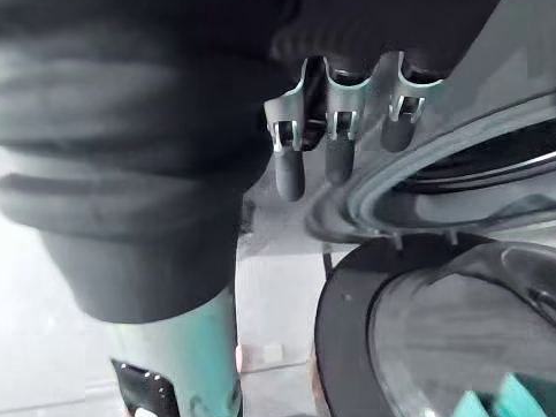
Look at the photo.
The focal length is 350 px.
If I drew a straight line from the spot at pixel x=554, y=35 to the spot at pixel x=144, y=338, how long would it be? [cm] 18.3 centimetres
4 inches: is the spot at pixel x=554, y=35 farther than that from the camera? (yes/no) yes
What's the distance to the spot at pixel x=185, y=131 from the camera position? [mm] 62 millimetres
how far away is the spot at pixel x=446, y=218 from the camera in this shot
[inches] 17.3 inches
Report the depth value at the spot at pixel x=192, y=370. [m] 0.137 metres
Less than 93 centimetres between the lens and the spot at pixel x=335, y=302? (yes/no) yes
